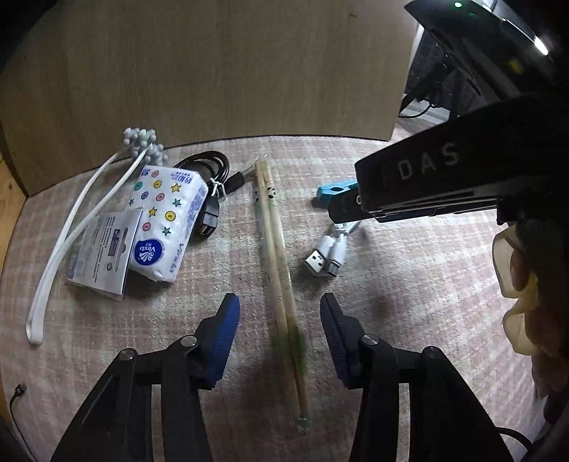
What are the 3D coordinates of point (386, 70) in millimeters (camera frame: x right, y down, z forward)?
(125, -198, 179)

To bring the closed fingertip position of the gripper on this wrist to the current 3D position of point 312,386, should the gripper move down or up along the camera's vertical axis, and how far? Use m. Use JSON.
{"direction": "down", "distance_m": 0.057}

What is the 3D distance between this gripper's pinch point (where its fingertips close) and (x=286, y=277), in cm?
1.8

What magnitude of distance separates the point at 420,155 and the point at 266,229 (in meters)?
0.12

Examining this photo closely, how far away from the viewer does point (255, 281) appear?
0.14 metres

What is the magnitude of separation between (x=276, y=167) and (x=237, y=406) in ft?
0.64

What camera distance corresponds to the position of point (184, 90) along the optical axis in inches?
6.83

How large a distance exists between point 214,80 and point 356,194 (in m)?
0.18

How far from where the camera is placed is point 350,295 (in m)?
0.14

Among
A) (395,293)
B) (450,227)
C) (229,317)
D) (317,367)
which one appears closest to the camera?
(229,317)

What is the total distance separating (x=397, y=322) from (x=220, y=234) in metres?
0.14

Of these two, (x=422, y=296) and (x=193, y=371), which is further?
(x=422, y=296)

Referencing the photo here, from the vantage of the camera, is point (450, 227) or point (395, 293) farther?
point (450, 227)

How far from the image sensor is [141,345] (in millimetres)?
114

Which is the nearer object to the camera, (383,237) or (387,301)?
(387,301)

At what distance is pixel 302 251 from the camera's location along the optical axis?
157 millimetres

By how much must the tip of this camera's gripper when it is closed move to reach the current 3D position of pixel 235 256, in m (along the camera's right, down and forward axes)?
(-0.032, -0.022, 0.023)

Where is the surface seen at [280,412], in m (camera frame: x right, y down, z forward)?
(-0.001, 0.107, 0.103)

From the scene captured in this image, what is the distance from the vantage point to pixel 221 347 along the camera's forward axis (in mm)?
81

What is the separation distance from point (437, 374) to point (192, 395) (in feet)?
0.27

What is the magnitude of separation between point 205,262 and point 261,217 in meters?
0.06

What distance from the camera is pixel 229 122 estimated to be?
21.1 cm

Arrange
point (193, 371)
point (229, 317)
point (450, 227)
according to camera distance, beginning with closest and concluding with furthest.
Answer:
point (193, 371) → point (229, 317) → point (450, 227)

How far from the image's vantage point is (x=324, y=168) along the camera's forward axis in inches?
8.03

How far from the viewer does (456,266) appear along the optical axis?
0.14 m

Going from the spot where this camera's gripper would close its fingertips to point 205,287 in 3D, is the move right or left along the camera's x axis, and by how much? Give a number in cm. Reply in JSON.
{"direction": "left", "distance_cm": 5.1}

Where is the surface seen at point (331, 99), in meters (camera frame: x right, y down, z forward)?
(0.058, -0.159, 0.209)
